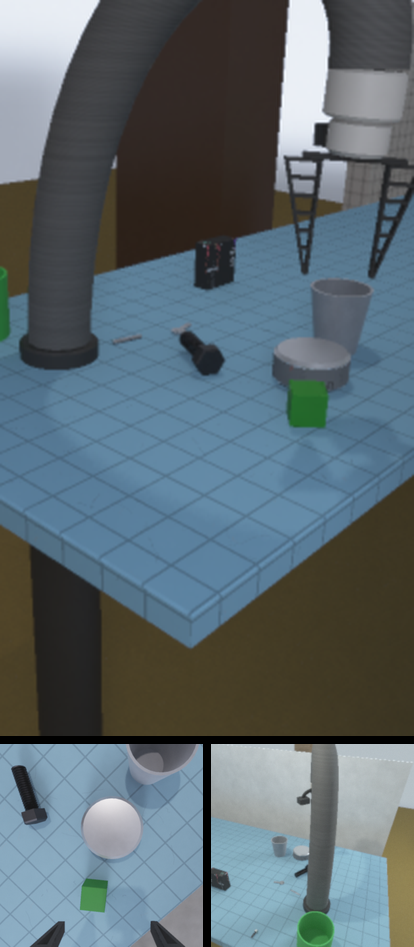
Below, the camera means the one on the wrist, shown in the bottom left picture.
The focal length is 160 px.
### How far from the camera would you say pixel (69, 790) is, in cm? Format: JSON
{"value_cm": 24.7}

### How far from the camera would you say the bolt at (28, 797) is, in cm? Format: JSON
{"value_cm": 23.1}

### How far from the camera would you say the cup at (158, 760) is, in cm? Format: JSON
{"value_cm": 22.8}

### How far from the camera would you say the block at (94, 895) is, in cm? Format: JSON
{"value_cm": 22.5}

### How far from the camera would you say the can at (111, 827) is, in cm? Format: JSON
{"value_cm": 21.3}

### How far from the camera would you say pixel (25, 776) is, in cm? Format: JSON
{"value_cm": 23.2}

